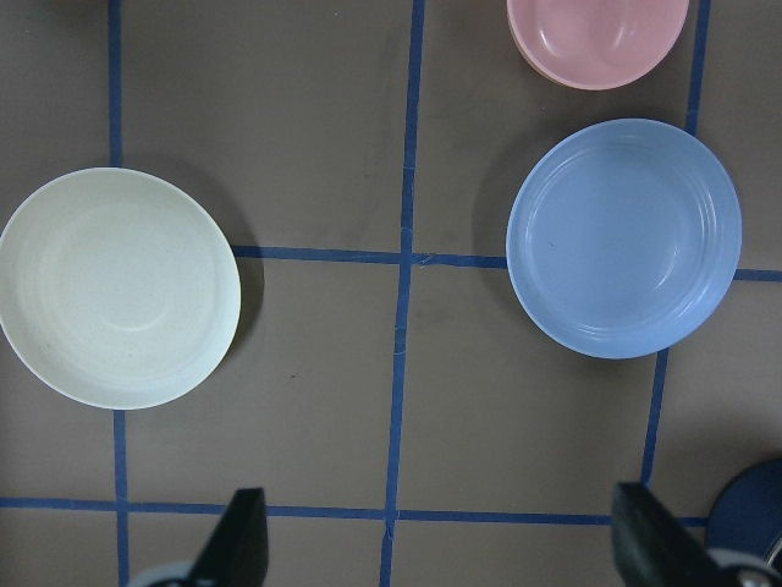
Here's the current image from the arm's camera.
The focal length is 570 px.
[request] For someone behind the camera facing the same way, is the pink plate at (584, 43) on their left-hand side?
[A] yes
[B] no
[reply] [B]
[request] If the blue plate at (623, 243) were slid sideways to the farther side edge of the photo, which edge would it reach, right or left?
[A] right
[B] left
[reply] [B]
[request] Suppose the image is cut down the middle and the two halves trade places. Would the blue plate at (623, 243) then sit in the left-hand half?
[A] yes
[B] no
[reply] [A]
